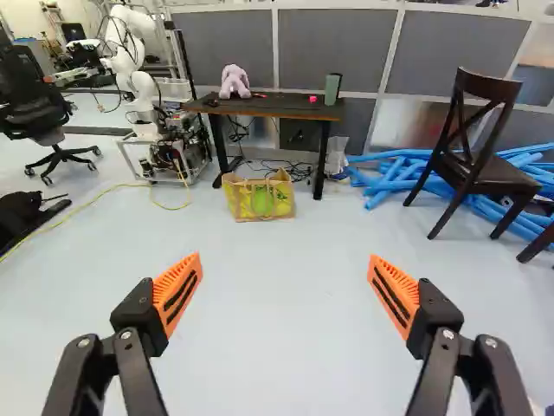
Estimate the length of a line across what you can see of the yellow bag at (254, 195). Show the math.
Real size ≈ 47.5 cm
Endpoints: (226, 198), (292, 192)
Size in pixels = sqrt((292 - 226)^2 + (198 - 192)^2) = 66 px
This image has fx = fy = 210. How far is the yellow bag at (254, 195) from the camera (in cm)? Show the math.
Distance from the camera = focal length * real size / size in pixels = 210 * 47.5 / 66 = 151.1 cm
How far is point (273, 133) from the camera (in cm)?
206.7
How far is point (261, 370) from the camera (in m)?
0.835
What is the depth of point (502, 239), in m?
1.371
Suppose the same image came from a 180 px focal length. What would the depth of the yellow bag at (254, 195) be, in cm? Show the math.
Distance from the camera = focal length * real size / size in pixels = 180 * 47.5 / 66 = 129.5 cm
